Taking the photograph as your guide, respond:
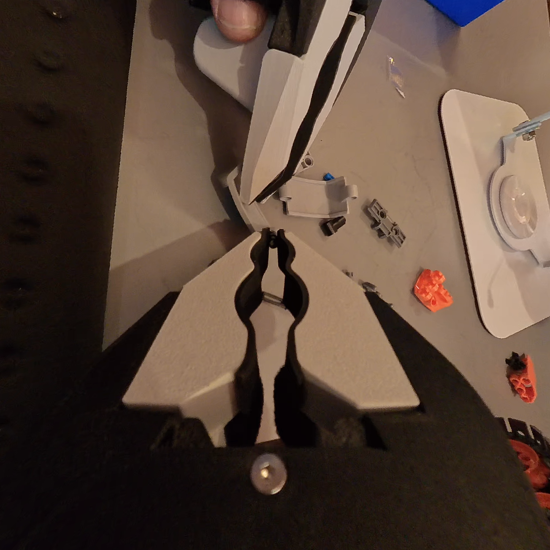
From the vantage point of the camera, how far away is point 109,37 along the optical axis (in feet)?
0.409

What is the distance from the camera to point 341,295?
0.094m

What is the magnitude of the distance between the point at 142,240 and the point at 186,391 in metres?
0.095

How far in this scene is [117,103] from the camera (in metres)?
0.129

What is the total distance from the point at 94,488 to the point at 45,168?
10.7 centimetres

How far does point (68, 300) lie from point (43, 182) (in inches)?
1.69

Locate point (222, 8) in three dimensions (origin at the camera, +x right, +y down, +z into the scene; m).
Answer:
(-0.020, -0.101, 0.111)

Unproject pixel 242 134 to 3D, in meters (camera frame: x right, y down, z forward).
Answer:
(-0.018, -0.081, 0.170)

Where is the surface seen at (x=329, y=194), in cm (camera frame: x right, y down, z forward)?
(3.5, -5.3, 19.3)

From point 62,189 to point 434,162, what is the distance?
0.263 m

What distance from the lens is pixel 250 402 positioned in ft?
0.524

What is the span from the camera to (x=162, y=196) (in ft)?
0.482

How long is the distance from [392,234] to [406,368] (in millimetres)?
155

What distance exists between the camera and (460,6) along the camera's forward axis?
269 millimetres

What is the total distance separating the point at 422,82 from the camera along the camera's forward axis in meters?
0.255

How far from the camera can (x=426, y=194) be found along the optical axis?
24.5 centimetres

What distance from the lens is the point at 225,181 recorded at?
6.43 inches

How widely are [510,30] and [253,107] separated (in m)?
0.412
